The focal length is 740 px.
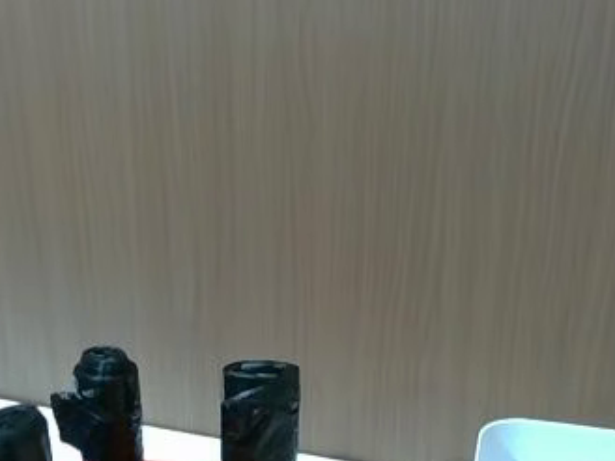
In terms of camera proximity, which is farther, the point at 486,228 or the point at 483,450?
the point at 486,228

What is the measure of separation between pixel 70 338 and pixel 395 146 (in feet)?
1.18

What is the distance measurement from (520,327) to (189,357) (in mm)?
288

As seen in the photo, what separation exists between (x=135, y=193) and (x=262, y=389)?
0.919 ft

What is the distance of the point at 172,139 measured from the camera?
610 mm

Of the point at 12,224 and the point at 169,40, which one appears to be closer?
the point at 169,40

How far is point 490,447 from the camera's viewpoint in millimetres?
462

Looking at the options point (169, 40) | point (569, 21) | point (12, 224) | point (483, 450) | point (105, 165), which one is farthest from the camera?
point (12, 224)

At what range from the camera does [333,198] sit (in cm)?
58.3

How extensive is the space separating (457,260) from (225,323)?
20.8 centimetres

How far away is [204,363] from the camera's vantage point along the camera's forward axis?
653 millimetres

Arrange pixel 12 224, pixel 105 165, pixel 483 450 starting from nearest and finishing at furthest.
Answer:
pixel 483 450 < pixel 105 165 < pixel 12 224

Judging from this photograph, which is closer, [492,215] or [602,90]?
[602,90]

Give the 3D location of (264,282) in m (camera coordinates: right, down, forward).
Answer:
(-0.036, 0.044, 0.617)

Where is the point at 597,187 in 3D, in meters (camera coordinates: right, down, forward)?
(0.204, -0.030, 0.524)

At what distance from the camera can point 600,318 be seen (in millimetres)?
544

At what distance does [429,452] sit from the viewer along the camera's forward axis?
0.61 m

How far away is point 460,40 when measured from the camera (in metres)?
0.53

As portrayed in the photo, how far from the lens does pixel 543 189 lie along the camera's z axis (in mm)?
535

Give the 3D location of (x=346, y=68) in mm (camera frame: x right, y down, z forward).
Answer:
(29, -120, 556)

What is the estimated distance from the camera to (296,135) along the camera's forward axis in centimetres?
57.9

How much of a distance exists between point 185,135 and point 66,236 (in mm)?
155

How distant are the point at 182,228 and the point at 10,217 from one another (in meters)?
0.17
